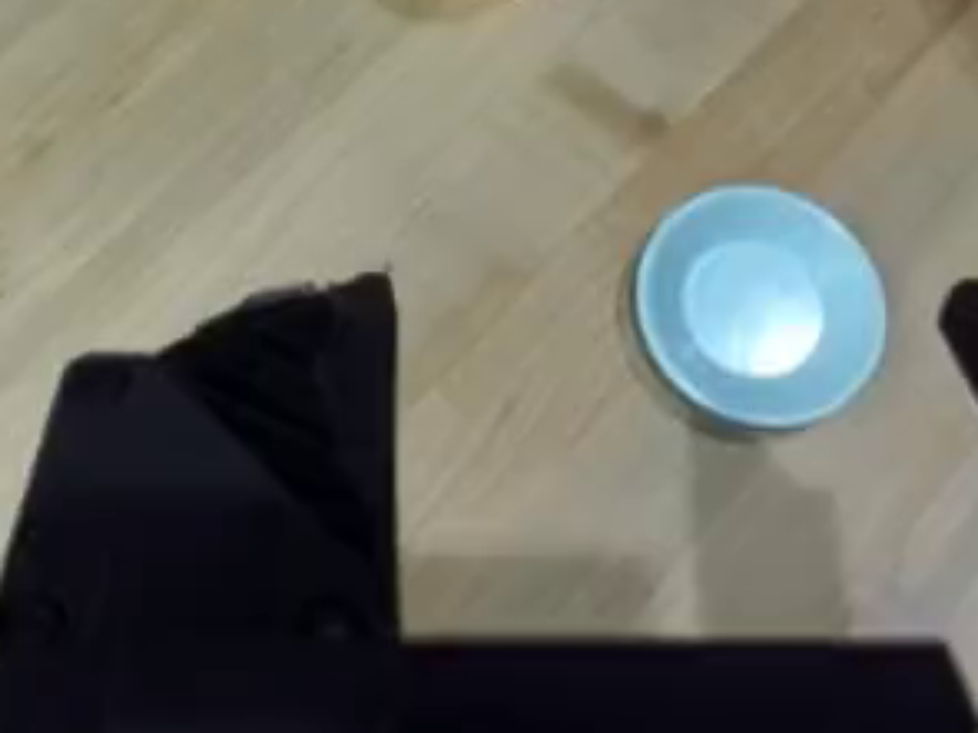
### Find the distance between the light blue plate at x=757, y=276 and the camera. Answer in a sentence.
The range from the camera to the light blue plate at x=757, y=276 is 39.2 centimetres.

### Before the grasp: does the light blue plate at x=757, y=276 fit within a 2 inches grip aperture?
no

